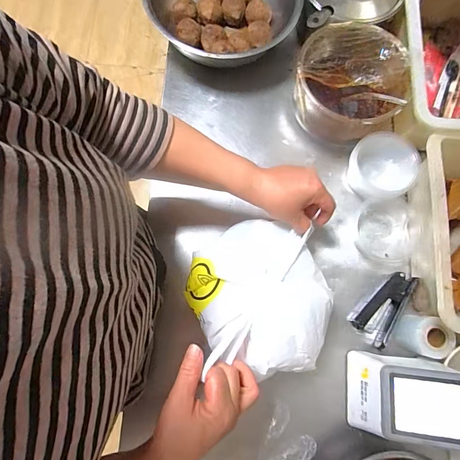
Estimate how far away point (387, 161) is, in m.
0.511
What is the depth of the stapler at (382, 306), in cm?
50.8
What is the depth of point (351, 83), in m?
0.502
